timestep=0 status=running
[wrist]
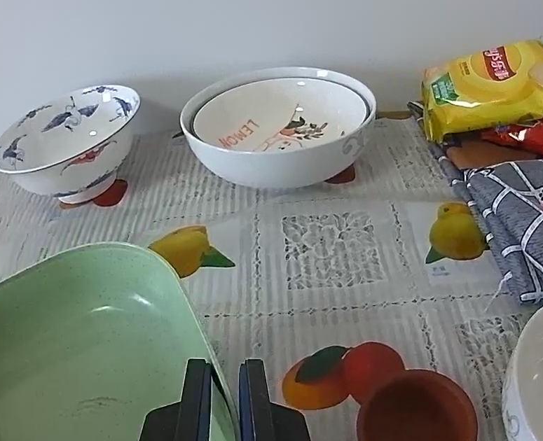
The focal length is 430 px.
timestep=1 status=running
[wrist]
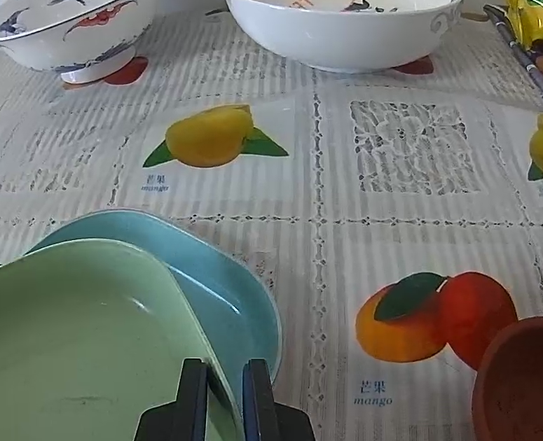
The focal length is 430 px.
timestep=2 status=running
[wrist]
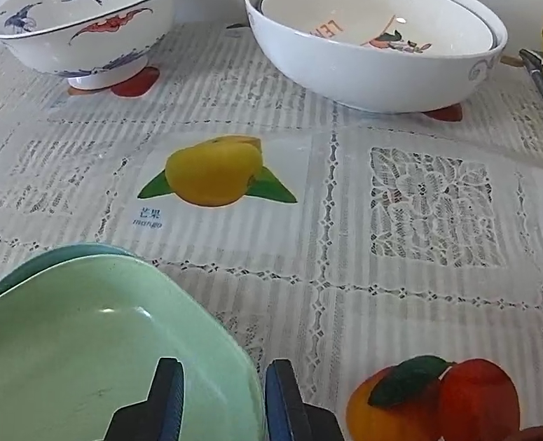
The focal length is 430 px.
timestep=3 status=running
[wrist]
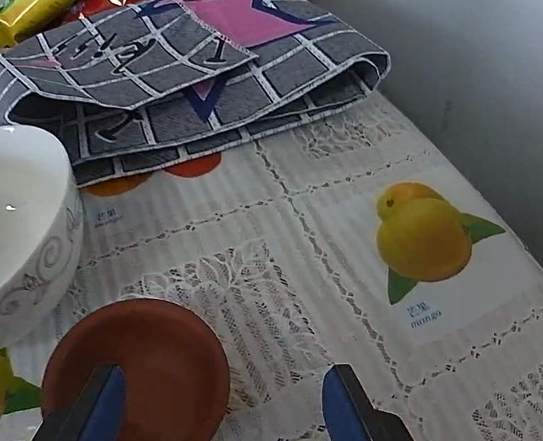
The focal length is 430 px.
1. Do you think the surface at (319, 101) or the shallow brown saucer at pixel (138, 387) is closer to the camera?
The shallow brown saucer at pixel (138, 387).
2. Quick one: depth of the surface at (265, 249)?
8.4 in.
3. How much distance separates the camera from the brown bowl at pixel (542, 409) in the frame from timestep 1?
5.8 in.
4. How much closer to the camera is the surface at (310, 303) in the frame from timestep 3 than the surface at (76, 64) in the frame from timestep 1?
4.7 in.
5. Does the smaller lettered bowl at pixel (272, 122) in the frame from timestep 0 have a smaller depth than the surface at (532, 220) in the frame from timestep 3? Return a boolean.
False
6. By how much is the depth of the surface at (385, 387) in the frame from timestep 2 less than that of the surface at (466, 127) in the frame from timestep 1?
3.8 in.
